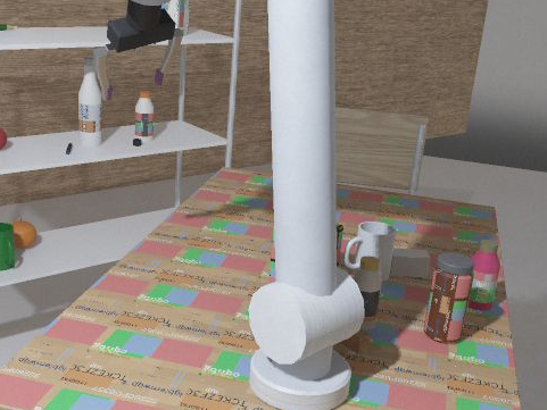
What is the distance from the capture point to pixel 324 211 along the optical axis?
3.092 ft

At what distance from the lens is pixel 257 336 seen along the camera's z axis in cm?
100.0

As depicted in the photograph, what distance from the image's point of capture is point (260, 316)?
98.7cm

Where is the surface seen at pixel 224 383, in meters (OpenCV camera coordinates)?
(-0.067, 0.247, 1.035)

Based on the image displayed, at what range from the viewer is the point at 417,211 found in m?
1.78

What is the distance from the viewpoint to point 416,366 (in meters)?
1.12

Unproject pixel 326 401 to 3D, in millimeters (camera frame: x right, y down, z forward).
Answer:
(70, 258, 983)

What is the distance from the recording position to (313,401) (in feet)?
3.20

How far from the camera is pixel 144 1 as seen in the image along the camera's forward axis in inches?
39.68

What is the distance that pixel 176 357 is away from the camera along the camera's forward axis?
108.8cm

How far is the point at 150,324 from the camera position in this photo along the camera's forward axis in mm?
1172
